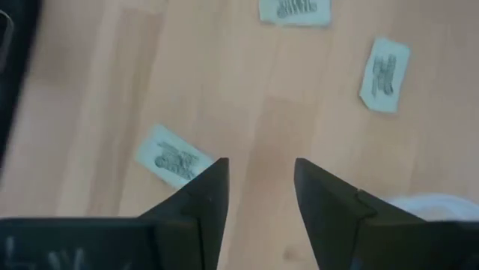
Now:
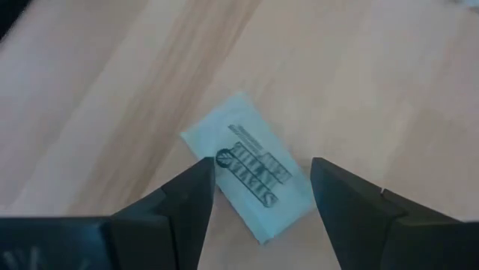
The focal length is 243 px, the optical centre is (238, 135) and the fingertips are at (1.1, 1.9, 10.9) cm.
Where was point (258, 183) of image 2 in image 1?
[183, 170]
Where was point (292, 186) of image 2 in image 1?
[201, 165]
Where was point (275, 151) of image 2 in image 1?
[185, 149]
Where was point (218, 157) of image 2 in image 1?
[156, 162]
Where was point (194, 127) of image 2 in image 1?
[138, 150]
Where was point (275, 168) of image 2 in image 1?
[189, 158]
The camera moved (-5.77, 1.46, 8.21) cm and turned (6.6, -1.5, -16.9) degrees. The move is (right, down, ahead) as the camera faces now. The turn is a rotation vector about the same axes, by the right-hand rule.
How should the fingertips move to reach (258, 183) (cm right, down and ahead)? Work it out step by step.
Match in image 1: (183, 170)
Lens distortion: small
Corrected for the turn = (183, 170) rotated by (-6.6, 1.5, 16.9) degrees = (177, 181)
Parallax in x = 177 - 258 = -81 px
Pixels from centre = 177 - 238 = -61 px
Depth = (focal length · move right - pixels from centre · move ahead) / parallax = (243 · (-5.77) - (-61) · 8.21) / (-81) = (-1402.11 - (-500.81)) / (-81) = -901.3 / (-81) = 11.1 cm
Right of the camera = (x - centre x) · depth / focal length = (258 - 238) · 11.1 / 243 = 0.9 cm
Down from the camera = (y - centre y) · depth / focal length = (183 - 135) · 11.1 / 243 = 2.2 cm
Offset = (right, down, depth) - fingertips = (0.9, 2.2, 11.1) - (1.1, 1.9, 10.9) = (-0.2, 0.3, 0.2) cm
Between the fingers? yes
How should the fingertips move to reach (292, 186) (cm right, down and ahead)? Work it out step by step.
Match in image 1: (201, 165)
Lens distortion: small
Corrected for the turn = (201, 165) rotated by (-6.6, 1.5, 16.9) degrees = (195, 182)
Parallax in x = 195 - 292 = -97 px
Pixels from centre = 195 - 238 = -43 px
Depth = (focal length · move right - pixels from centre · move ahead) / parallax = (243 · (-5.77) - (-43) · 8.21) / (-97) = (-1402.11 - (-353.03)) / (-97) = -1049.08 / (-97) = 10.8 cm
Right of the camera = (x - centre x) · depth / focal length = (292 - 238) · 10.8 / 243 = 2.4 cm
Down from the camera = (y - centre y) · depth / focal length = (186 - 135) · 10.8 / 243 = 2.3 cm
Offset = (right, down, depth) - fingertips = (2.4, 2.3, 10.8) - (1.1, 1.9, 10.9) = (1.3, 0.4, -0.1) cm
Between the fingers? yes
